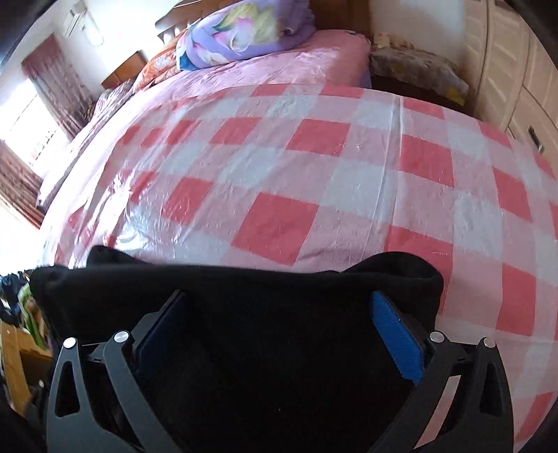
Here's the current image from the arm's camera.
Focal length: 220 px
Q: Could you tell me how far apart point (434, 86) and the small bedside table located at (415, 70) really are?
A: approximately 13 cm
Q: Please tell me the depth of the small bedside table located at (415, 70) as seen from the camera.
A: approximately 70 cm
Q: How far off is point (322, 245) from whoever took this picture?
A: approximately 16 cm
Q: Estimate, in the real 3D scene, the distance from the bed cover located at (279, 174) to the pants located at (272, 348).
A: approximately 15 cm
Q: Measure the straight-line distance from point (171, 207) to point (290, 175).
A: approximately 14 cm
